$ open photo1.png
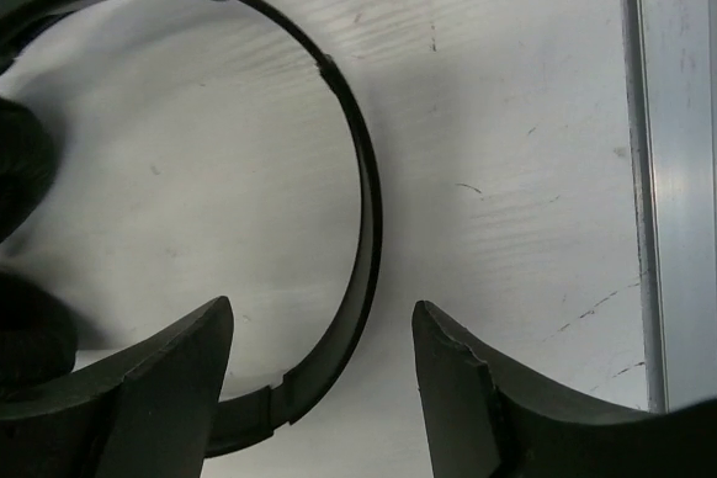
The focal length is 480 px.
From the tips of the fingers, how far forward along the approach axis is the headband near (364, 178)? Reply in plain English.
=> 4.3 centimetres from the fingertips.
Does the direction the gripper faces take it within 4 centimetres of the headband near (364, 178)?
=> yes
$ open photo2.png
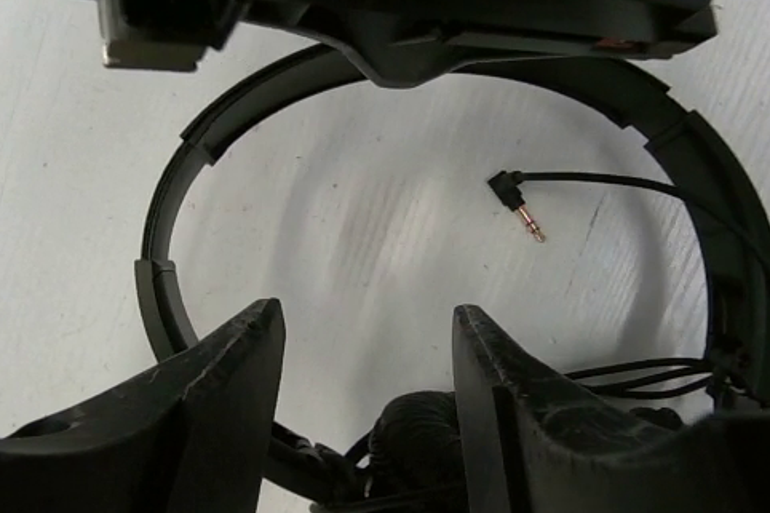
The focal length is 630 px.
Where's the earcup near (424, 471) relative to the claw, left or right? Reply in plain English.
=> I'm going with right.
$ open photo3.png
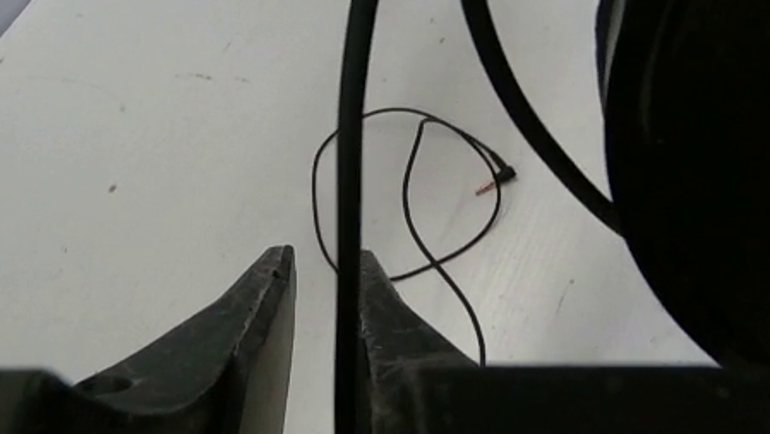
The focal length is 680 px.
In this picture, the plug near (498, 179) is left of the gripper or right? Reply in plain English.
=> Right, no doubt.
